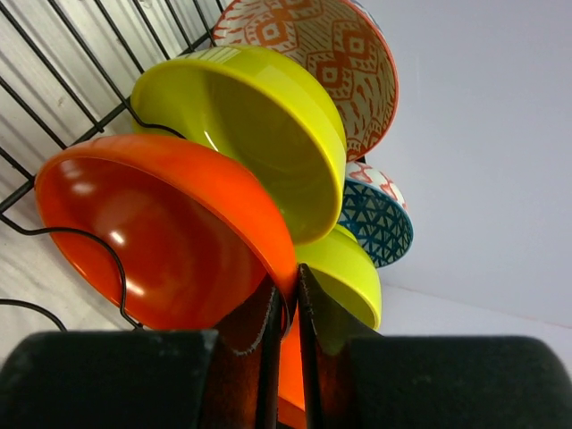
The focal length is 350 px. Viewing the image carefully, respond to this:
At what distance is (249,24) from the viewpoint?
0.213m

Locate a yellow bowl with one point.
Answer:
[250, 125]

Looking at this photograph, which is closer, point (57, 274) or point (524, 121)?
point (57, 274)

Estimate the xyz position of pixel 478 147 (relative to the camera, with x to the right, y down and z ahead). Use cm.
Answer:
(19.6, -7.7, 36.9)

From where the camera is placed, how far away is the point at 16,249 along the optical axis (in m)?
0.148

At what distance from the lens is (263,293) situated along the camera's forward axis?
0.106 metres

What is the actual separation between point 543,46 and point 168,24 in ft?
0.936

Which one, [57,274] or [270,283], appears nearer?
[270,283]

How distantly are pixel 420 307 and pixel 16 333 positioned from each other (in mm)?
595

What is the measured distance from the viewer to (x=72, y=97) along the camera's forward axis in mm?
146

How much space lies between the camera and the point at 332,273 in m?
0.210

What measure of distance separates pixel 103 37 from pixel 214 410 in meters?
0.188

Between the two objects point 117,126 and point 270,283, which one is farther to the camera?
point 117,126

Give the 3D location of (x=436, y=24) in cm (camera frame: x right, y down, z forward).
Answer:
(12.4, -16.9, 30.0)

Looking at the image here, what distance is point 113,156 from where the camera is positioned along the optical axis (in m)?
0.105

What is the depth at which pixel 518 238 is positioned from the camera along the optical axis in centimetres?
43.8

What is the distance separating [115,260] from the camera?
16.2 centimetres

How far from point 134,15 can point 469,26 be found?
10.29 inches
